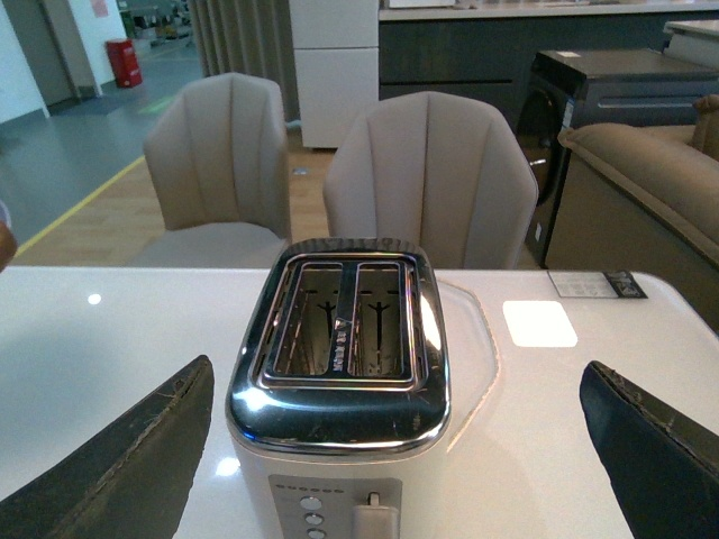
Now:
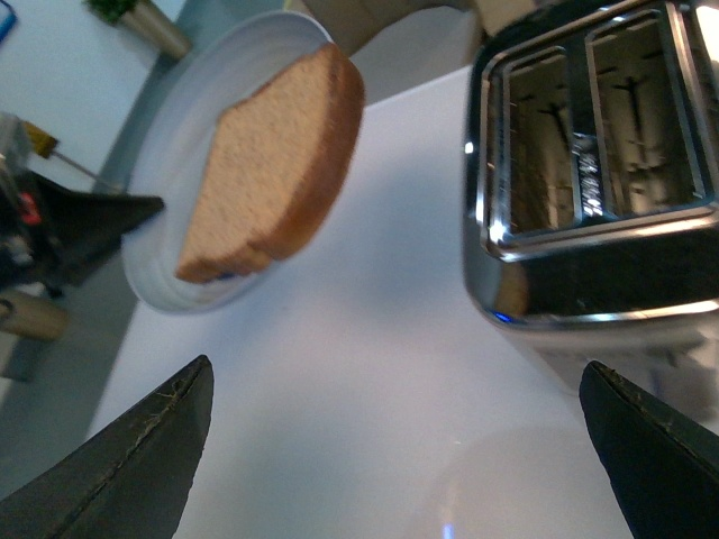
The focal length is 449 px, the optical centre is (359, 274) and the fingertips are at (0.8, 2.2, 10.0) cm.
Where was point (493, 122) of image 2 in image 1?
[284, 295]
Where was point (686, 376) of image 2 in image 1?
[376, 519]
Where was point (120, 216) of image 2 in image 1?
out of view
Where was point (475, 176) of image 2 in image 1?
[260, 326]
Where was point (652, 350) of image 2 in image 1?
[358, 487]
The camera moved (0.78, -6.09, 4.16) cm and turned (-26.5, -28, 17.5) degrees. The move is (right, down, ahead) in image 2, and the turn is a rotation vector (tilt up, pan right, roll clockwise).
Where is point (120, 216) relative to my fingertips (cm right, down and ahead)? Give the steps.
Match in image 1: out of view, so can't triangulate
Estimated depth: about 30.0 cm
Right of the camera: about -16.1 cm
Down from the camera: about -4.0 cm
From the fingertips = (right, down, depth) - fingertips = (-16.1, -4.0, 30.0) - (0.8, 2.2, 10.0) = (-16.9, -6.2, 20.0) cm
Would the fingertips close on that exact spot? no
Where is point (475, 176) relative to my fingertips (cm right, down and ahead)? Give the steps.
Match in image 1: (260, 326)
Lens distortion: small
With the camera's turn undone = (260, 326) rotated by (26.5, 28, -17.5) degrees = (473, 103)
Shift in y = 103 - 176 = -73 px
Pixels from centre = 103 - 274 = -171 px
Depth = (focal length * move down - pixels from centre * move ahead) / shift = (449 * (-6.09) - (-171) * 4.16) / (-73) = (-2734.41 - (-711.36)) / (-73) = -2023.05 / (-73) = 27.7 cm
Right of the camera = (x - centre x) * depth / focal length = (475 - 359) * 27.7 / 449 = 7.2 cm
Down from the camera = (y - centre y) * depth / focal length = (176 - 274) * 27.7 / 449 = -6.0 cm
From the fingertips = (right, down, depth) - fingertips = (7.2, -6.0, 27.7) - (0.8, 2.2, 10.0) = (6.4, -8.2, 17.7) cm
Would the fingertips close on that exact spot? no
